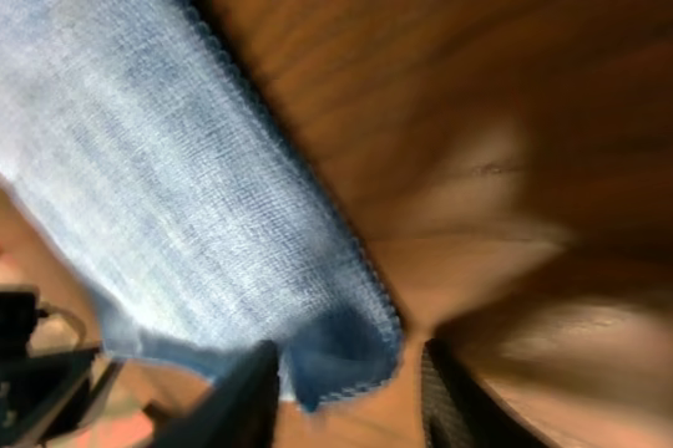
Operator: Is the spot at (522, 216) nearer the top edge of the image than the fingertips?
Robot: yes
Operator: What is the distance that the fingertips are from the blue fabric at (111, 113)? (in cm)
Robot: about 10.4 centimetres
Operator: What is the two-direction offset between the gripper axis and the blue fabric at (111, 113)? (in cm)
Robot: left 7.3 centimetres, up 5.0 centimetres
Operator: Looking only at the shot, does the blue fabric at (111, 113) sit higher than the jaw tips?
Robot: yes
